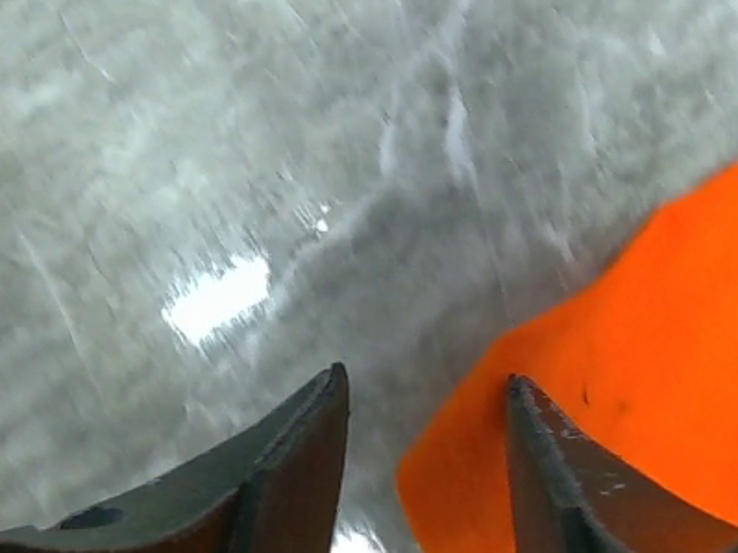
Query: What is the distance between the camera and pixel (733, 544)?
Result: approximately 6.2 centimetres
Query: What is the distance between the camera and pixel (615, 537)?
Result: approximately 6.6 centimetres
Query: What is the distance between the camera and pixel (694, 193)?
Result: approximately 16.3 centimetres
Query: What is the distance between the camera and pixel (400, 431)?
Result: approximately 17.1 centimetres
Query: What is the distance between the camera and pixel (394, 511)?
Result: approximately 17.3 centimetres
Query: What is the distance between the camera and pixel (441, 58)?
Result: approximately 16.1 centimetres
